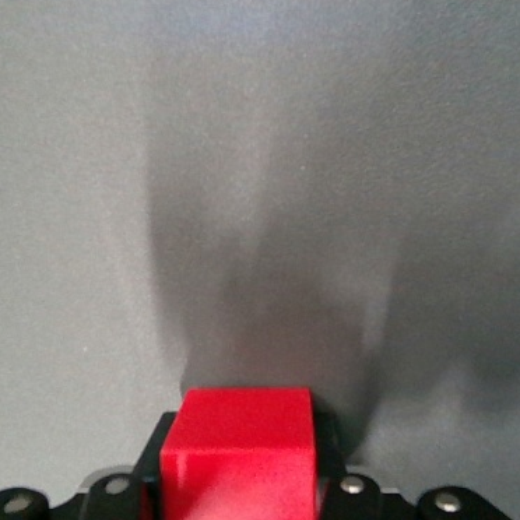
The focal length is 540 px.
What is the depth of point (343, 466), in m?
0.128
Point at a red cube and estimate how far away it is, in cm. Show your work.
Position in the image: (238, 448)
Endpoints: (162, 488), (315, 488)
Span in the image = 315 - 162 = 153 px
Actual span ≈ 3.4 cm
Depth = focal length · actual span / span in the image = 540 · 3.4 / 153 = 12.0 cm
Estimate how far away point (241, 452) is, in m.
0.120
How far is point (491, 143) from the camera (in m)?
0.124
